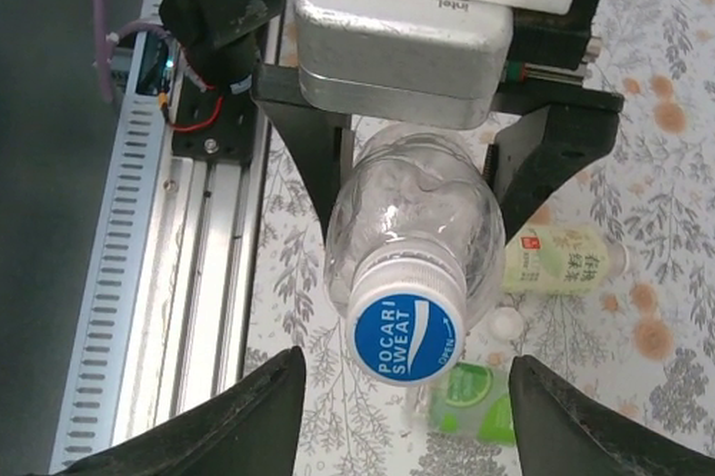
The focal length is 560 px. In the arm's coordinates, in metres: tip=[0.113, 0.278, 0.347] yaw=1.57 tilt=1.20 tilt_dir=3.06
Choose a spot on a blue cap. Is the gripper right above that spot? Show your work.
Blue cap: pixel (408, 330)
Spot straight below the gripper: (406, 365)
Gap right in the picture ≈ -0.003 m
Gap up in the picture ≈ 0.005 m
Picture right, in the arm's axes = (cos(yaw), sin(yaw)) = (cos(1.57), sin(1.57)) = (0.001, 1.000)
Picture up, in the arm's axes = (-sin(yaw), cos(yaw)) = (-1.000, 0.001)
Move = gap right × picture right + gap up × picture up = -0.003 × (0.001, 1.000) + 0.005 × (-1.000, 0.001) = (-0.005, -0.003) m
New position = tip + move = (0.113, 0.278) + (-0.005, -0.003) = (0.108, 0.275) m
Length of the move = √((-0.005)² + (-0.003)²) = 0.006 m
Lined up (within 0.02 m)? 0.006 < 0.02, so yes
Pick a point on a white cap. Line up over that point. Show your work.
White cap: pixel (506, 325)
Spot straight below the gripper: (406, 365)
Gap right in the picture ≈ 0.156 m
Gap up in the picture ≈ 0.107 m
Picture right, in the arm's axes = (cos(yaw), sin(yaw)) = (cos(1.57), sin(1.57)) = (0.001, 1.000)
Picture up, in the arm's axes = (-sin(yaw), cos(yaw)) = (-1.000, 0.001)
Move = gap right × picture right + gap up × picture up = 0.156 × (0.001, 1.000) + 0.107 × (-1.000, 0.001) = (-0.107, 0.156) m
New position = tip + move = (0.113, 0.278) + (-0.107, 0.156) = (0.006, 0.434) m
Length of the move = √((-0.107)² + 0.156²) = 0.189 m
Lined up already (within 0.02 m)? 0.189 ≥ 0.02, so no
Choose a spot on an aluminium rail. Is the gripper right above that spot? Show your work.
Aluminium rail: pixel (169, 312)
Spot straight below the gripper: (406, 365)
Gap right in the picture ≈ -0.139 m
Gap up in the picture ≈ 0.103 m
Picture right, in the arm's axes = (cos(yaw), sin(yaw)) = (cos(1.57), sin(1.57)) = (0.001, 1.000)
Picture up, in the arm's axes = (-sin(yaw), cos(yaw)) = (-1.000, 0.001)
Move = gap right × picture right + gap up × picture up = -0.139 × (0.001, 1.000) + 0.103 × (-1.000, 0.001) = (-0.103, -0.139) m
New position = tip + move = (0.113, 0.278) + (-0.103, -0.139) = (0.010, 0.139) m
Length of the move = √((-0.103)² + (-0.139)²) = 0.173 m
Lined up (within 0.02 m)? 0.173 ≥ 0.02, so no
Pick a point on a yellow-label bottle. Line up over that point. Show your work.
Yellow-label bottle: pixel (566, 259)
Spot straight below the gripper: (406, 365)
Gap right in the picture ≈ 0.193 m
Gap up in the picture ≈ 0.153 m
Picture right, in the arm's axes = (cos(yaw), sin(yaw)) = (cos(1.57), sin(1.57)) = (0.001, 1.000)
Picture up, in the arm's axes = (-sin(yaw), cos(yaw)) = (-1.000, 0.001)
Move = gap right × picture right + gap up × picture up = 0.193 × (0.001, 1.000) + 0.153 × (-1.000, 0.001) = (-0.153, 0.193) m
New position = tip + move = (0.113, 0.278) + (-0.153, 0.193) = (-0.040, 0.471) m
Length of the move = √((-0.153)² + 0.193²) = 0.246 m
Lined up already (within 0.02 m)? 0.246 ≥ 0.02, so no
